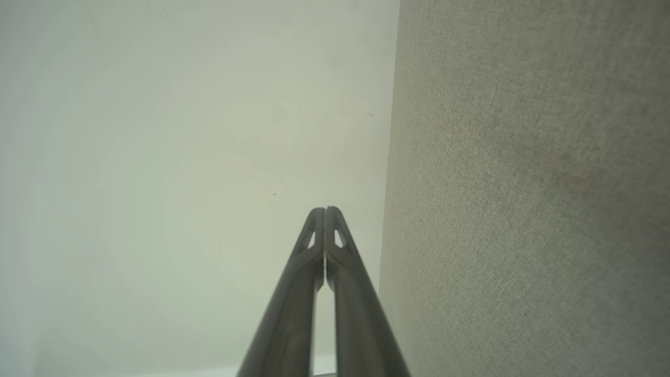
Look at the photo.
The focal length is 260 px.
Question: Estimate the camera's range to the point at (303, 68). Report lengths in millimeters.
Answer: 444

